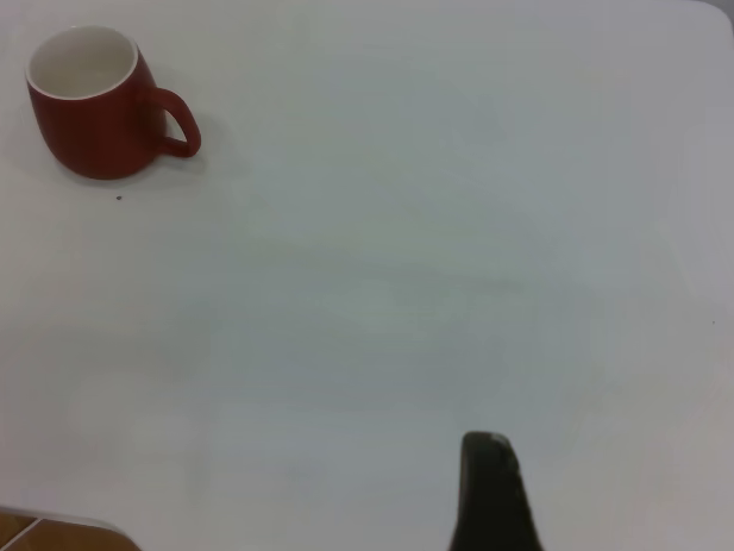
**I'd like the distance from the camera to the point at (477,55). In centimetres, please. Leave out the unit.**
67.1

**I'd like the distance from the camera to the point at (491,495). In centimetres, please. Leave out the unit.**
10.3

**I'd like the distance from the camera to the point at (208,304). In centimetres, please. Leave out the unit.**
52.8

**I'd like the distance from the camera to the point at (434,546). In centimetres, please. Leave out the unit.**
44.4

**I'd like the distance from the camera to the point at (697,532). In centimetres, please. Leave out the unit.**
45.3

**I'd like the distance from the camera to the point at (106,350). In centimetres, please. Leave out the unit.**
50.7

